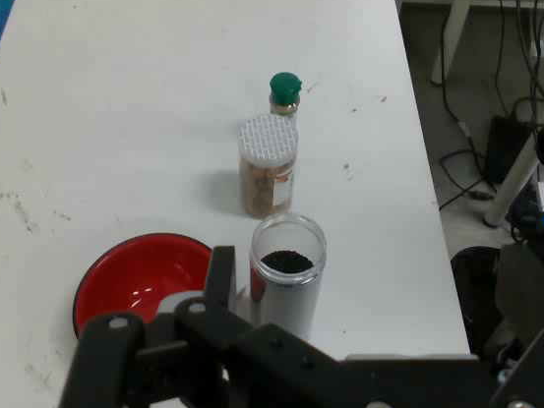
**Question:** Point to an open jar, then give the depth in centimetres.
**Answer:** 286,279, 47 centimeters

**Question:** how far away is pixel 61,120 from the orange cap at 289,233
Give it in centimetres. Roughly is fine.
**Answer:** I don't see an orange cap.

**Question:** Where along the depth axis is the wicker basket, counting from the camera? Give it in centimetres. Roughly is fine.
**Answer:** I can't see the wicker basket here.

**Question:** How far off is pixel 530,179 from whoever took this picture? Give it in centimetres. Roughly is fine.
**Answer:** Looks like 142 centimeters.

